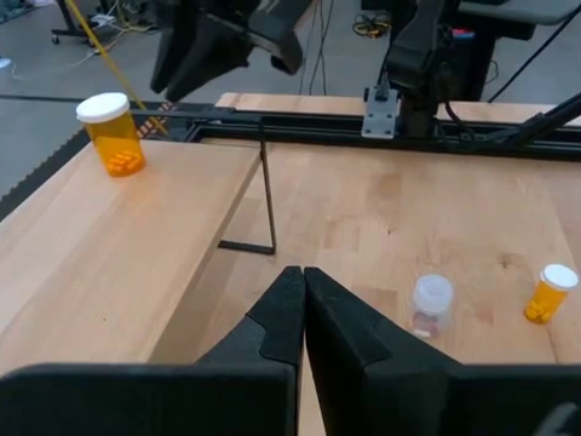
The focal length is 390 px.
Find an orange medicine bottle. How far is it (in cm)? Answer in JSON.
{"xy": [558, 282], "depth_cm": 34.0}
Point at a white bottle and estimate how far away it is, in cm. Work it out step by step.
Position in the image: (431, 300)
Endpoints: (413, 302), (448, 310)
Size in pixels = sqrt((448 - 413)**2 + (310 - 302)**2) = 36 px
Physical size ~ 3.1 cm
Depth = focal length * physical size / size in pixels = 390 * 3.1 / 36 = 33.6 cm
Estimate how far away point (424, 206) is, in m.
0.515
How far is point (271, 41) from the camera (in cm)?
30.1
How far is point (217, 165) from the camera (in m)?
0.372
